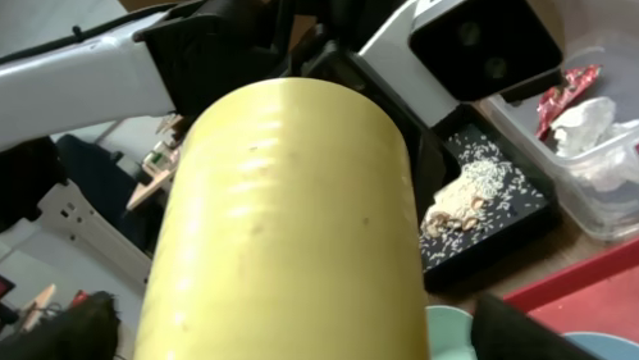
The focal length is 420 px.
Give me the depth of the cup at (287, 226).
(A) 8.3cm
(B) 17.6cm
(A) 8.3cm

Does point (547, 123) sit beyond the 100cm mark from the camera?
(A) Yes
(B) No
(B) No

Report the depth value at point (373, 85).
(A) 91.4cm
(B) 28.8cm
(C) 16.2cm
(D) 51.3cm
(C) 16.2cm

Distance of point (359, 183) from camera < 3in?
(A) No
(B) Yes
(A) No

